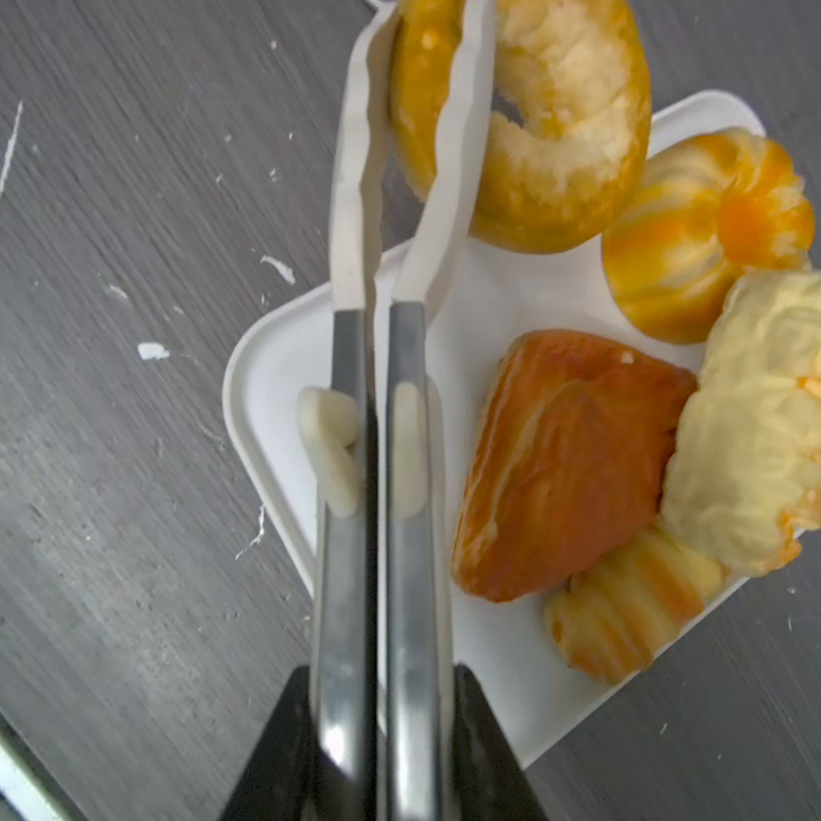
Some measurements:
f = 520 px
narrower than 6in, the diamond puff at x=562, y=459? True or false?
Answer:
True
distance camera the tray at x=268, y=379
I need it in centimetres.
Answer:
Estimated at 21.5cm.
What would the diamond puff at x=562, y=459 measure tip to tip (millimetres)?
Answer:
About 111mm.
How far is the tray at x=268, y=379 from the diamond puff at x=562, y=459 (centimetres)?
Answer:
Roughly 12.4cm in a straight line.
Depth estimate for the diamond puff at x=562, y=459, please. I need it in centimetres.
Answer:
About 21.0cm from the camera.
